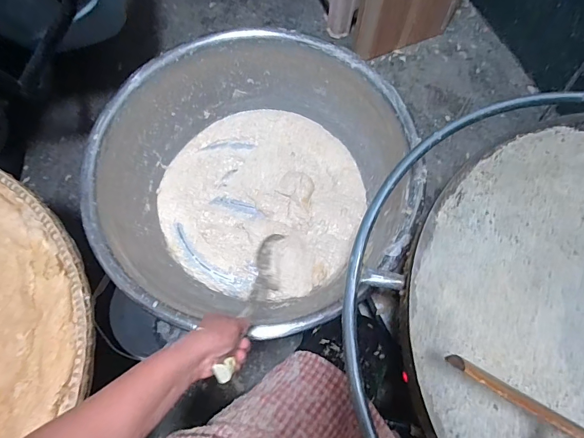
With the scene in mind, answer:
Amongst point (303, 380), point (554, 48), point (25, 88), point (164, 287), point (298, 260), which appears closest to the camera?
point (303, 380)

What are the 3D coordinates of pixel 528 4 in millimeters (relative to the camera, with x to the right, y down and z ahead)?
(710, -645, 1153)

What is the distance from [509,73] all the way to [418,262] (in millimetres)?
1104

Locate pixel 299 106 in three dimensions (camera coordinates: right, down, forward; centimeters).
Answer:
(1.8, -26.7, 90.2)

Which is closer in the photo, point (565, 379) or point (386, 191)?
point (565, 379)

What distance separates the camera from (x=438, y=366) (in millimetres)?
415

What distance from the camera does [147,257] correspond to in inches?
28.44

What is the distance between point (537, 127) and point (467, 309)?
28.3 cm

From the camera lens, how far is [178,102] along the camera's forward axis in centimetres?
83.0

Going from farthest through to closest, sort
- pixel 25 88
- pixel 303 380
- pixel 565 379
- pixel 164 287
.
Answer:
pixel 25 88
pixel 164 287
pixel 303 380
pixel 565 379

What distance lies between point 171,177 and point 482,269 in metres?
0.653

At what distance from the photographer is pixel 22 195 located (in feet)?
2.114

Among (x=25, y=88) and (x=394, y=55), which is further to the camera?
(x=394, y=55)

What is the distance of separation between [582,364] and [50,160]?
4.271ft

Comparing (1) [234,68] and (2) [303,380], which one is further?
(1) [234,68]

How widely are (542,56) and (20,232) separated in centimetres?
142.3

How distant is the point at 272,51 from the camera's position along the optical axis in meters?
0.804

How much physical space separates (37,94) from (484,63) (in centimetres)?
131.8

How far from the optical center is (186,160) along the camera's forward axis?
86.8 centimetres

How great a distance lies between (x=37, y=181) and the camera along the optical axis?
1111 mm

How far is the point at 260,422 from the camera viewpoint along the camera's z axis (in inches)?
18.20

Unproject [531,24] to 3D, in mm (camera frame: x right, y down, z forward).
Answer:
(728, -591, 1169)

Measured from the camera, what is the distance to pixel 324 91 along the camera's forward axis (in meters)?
0.844
